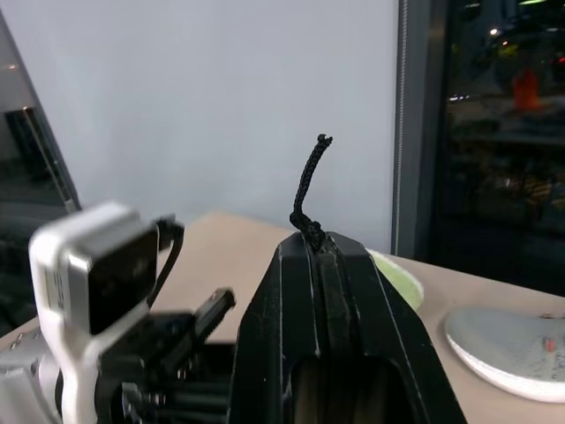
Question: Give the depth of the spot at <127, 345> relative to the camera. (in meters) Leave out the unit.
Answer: 0.152

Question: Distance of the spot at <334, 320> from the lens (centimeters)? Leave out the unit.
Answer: 6.4

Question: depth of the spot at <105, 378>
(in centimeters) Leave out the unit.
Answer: 14.5

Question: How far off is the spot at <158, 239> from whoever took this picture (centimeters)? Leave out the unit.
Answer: 17.3

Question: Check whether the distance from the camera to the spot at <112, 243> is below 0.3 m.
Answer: yes

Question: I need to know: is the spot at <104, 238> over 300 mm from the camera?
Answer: no

